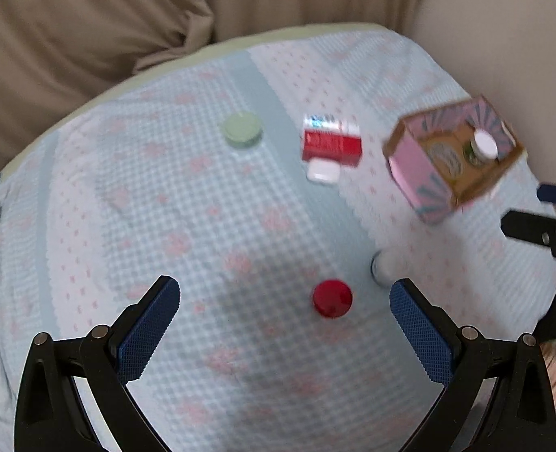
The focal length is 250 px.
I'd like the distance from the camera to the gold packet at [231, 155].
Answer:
not in view
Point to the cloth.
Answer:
[213, 219]
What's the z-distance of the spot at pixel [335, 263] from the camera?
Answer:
roughly 35.1 centimetres
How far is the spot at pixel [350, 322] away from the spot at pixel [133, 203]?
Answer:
roughly 40.2 centimetres
